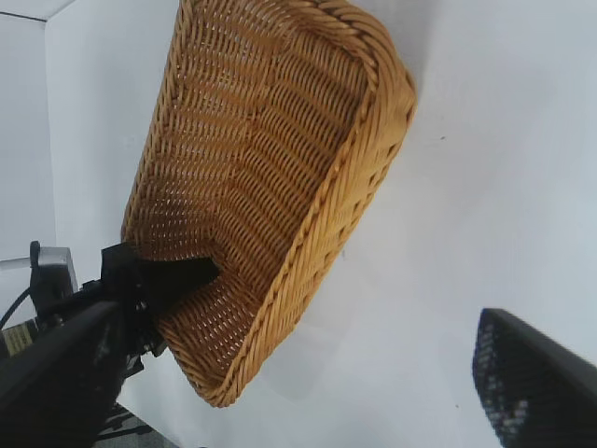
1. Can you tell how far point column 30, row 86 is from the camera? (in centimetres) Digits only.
70.4
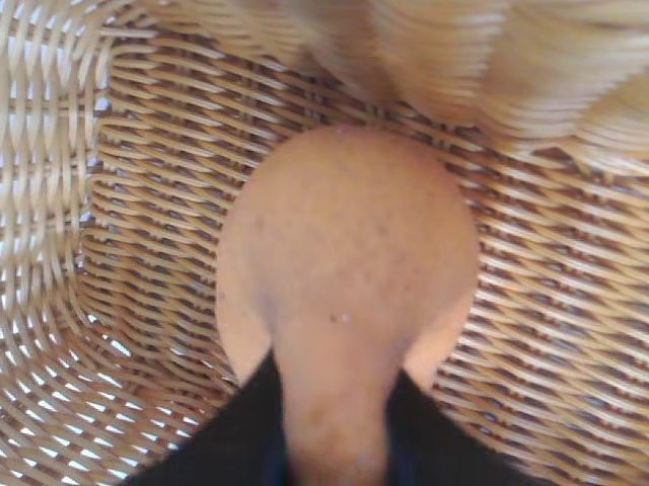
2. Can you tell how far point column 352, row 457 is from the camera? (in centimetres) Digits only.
7.8
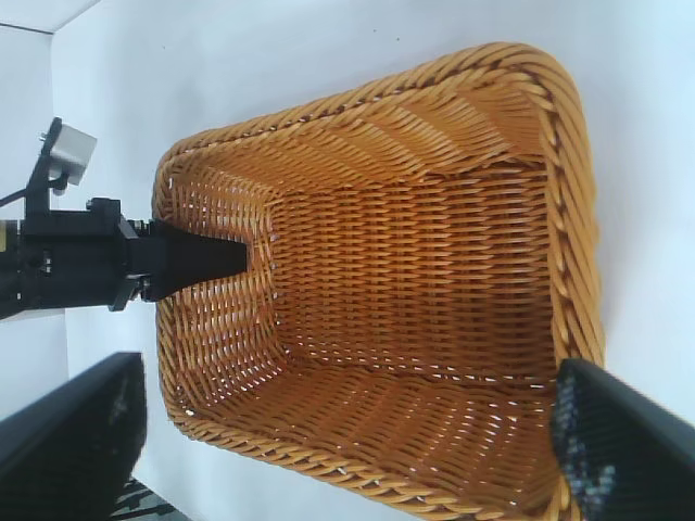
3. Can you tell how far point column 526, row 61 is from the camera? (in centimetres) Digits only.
20.4
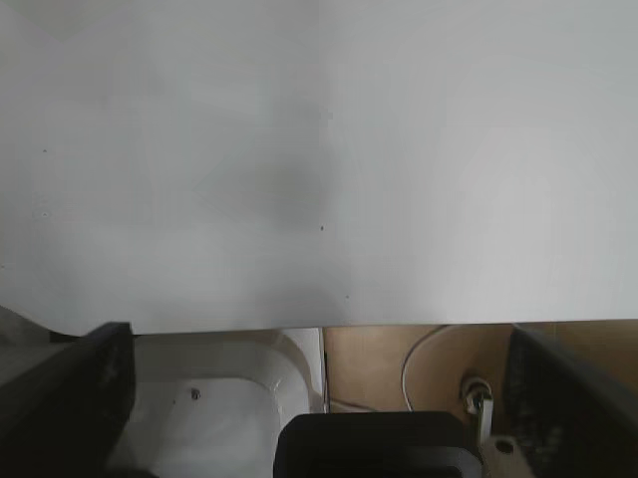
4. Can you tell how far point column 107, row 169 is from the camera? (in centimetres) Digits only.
26.1
